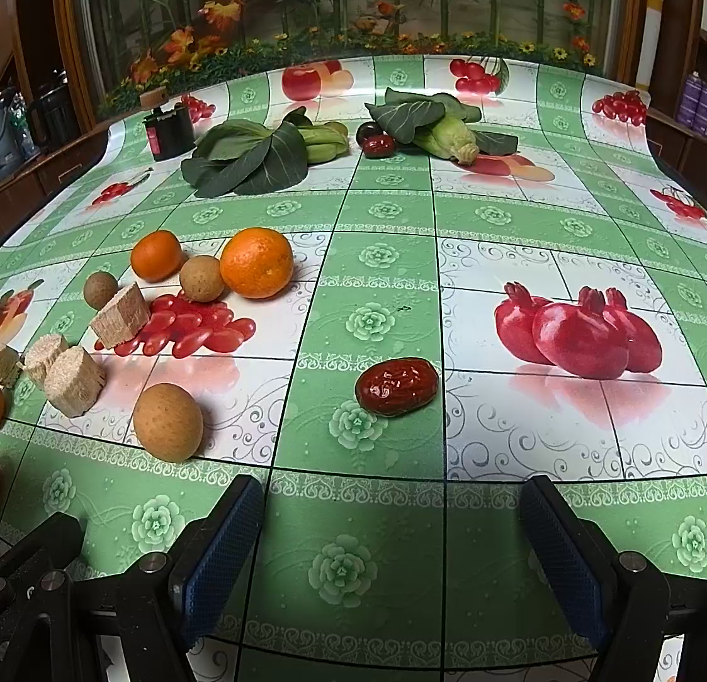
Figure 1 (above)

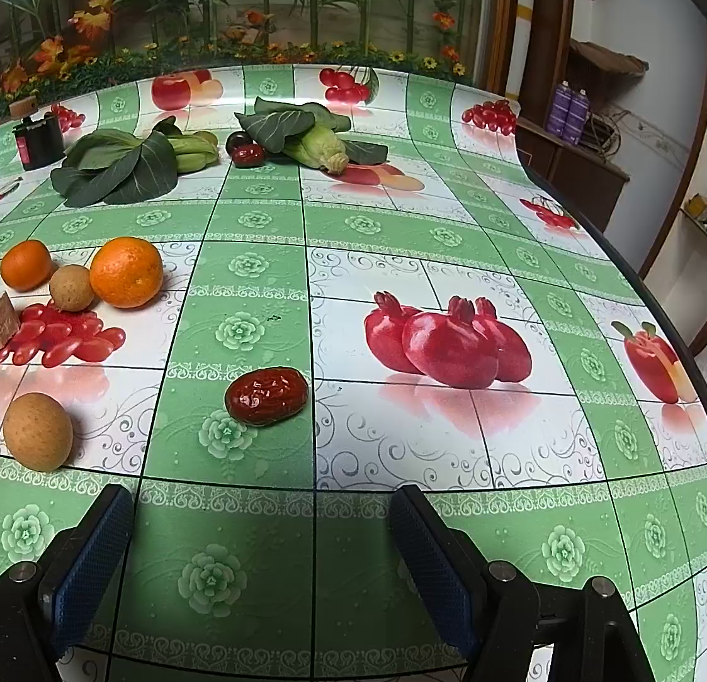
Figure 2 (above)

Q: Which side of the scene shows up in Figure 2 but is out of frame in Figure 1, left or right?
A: right
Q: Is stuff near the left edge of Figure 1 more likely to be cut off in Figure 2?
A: yes
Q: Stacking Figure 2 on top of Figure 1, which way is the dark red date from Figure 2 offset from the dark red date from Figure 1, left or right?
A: left
